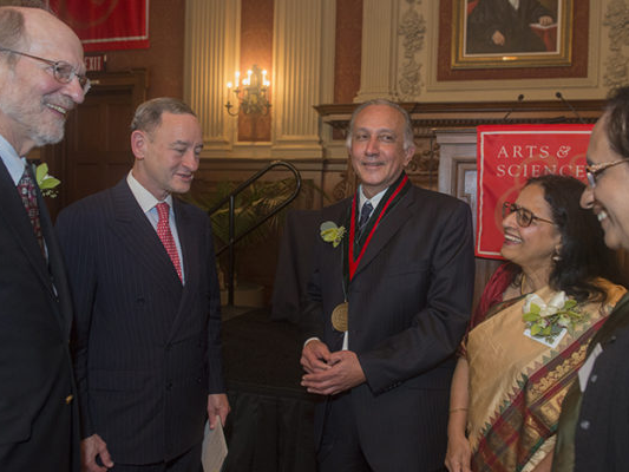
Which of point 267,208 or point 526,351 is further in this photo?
point 267,208

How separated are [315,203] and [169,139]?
4876 millimetres

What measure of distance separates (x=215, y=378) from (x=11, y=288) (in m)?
0.99

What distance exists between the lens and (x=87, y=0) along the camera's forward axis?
7802 mm

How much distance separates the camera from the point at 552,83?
6.01 m

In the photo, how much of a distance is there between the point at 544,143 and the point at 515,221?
122 cm

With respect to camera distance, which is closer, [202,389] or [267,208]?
[202,389]

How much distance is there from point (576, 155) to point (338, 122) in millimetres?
3614

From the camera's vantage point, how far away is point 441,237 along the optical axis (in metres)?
1.75

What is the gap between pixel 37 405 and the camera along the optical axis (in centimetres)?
113

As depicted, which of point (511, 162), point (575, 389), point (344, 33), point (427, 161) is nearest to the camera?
point (575, 389)

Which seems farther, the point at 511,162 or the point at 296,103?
the point at 296,103

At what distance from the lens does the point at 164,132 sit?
6.16ft

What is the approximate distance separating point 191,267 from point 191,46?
6176 mm

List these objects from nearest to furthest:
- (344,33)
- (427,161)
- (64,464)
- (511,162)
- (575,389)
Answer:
1. (575,389)
2. (64,464)
3. (511,162)
4. (427,161)
5. (344,33)

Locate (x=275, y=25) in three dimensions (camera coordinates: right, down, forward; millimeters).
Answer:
(-491, -2658, 6895)

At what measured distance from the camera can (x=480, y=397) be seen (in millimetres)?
1770

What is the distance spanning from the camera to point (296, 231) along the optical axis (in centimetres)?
285

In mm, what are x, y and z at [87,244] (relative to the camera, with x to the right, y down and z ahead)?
(-697, 27, 1686)

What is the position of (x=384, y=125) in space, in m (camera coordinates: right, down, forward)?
(0.24, -0.38, 1.89)

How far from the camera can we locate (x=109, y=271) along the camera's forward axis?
66.6 inches

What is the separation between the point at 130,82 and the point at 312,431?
6.46m

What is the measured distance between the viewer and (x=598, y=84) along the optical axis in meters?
5.91
